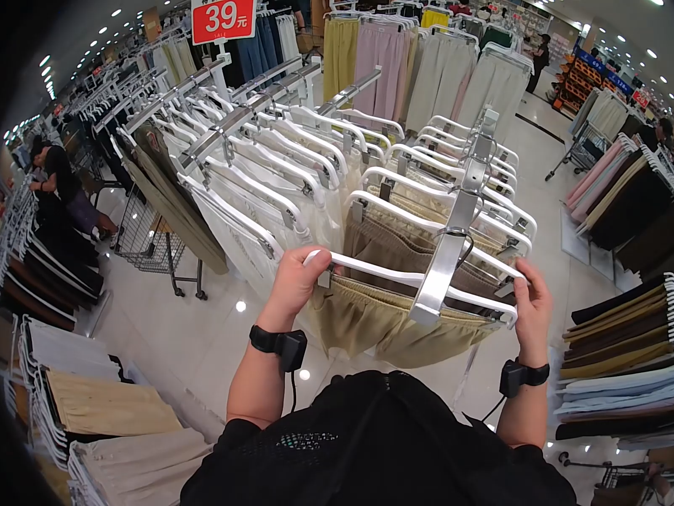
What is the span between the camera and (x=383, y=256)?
1.720ft

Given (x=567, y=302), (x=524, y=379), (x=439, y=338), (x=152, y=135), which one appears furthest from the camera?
(x=567, y=302)

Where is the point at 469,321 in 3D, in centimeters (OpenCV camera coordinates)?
(21.8, 11.4, 37.9)

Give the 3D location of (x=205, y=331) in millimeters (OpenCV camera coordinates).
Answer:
(-954, 540, 1618)

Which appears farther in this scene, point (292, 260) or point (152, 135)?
point (152, 135)

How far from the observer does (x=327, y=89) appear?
6.657 ft

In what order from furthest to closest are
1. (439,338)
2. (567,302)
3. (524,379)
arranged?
1. (567,302)
2. (439,338)
3. (524,379)

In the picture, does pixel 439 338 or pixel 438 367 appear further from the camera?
pixel 438 367

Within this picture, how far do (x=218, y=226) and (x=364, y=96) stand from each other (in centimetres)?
174.3

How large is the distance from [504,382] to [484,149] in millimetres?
377

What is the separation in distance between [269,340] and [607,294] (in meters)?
2.82

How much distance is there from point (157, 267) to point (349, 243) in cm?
125.9

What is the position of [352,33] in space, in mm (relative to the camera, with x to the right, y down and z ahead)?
(38, -1682, 1452)

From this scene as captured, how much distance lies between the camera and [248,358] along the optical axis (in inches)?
15.03

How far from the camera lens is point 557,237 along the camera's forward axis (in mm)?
1733

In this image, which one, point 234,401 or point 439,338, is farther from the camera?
point 439,338

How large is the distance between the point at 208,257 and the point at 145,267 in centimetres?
45.3

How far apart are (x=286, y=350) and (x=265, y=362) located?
0.05 metres

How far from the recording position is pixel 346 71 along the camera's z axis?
5.891ft

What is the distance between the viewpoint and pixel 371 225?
47.4cm

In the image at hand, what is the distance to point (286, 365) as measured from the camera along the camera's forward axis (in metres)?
0.38

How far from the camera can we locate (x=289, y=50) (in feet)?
7.30

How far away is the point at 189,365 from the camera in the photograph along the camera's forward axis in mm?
1453
